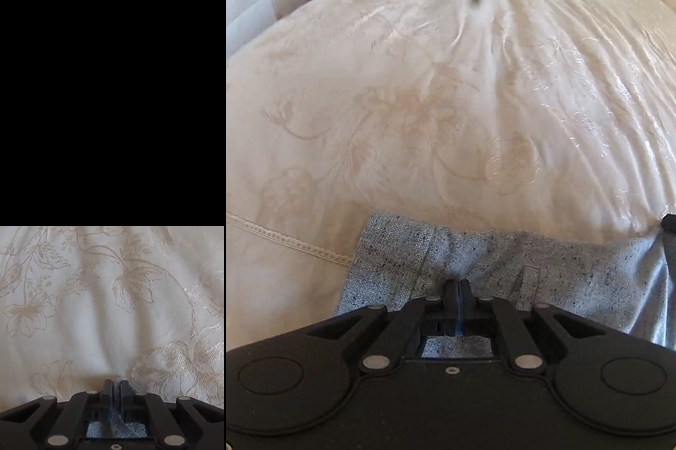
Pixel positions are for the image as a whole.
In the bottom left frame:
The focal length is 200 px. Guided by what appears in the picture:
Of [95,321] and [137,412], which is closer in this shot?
[137,412]

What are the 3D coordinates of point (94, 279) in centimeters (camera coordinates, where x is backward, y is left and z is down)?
(-21.2, 2.0, -6.5)

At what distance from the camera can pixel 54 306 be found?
0.216 m

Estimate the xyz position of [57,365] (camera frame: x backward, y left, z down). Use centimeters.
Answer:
(-18.8, 5.4, 2.7)

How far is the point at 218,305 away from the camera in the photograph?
159 mm

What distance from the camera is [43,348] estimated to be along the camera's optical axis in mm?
199

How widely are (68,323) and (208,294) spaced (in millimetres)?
143

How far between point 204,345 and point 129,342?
6.5cm

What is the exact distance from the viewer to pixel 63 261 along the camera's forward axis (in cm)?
24.2

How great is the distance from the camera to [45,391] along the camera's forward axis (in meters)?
0.181

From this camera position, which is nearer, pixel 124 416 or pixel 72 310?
pixel 124 416

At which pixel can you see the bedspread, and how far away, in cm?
(112, 280), 20.5 cm

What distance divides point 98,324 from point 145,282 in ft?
0.210

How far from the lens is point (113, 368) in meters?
0.170

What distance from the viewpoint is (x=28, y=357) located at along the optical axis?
20.1cm

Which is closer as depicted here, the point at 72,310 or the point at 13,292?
the point at 72,310

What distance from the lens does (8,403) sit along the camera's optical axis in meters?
0.189

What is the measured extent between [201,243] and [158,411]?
0.195 meters
